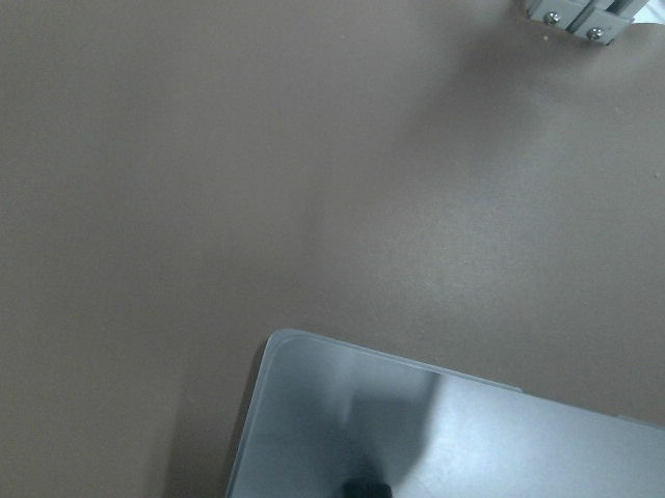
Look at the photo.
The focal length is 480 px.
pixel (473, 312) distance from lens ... 0.246 m
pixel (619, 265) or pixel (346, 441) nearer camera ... pixel (346, 441)
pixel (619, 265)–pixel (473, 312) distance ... 0.096 m
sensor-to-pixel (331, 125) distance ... 0.268 m
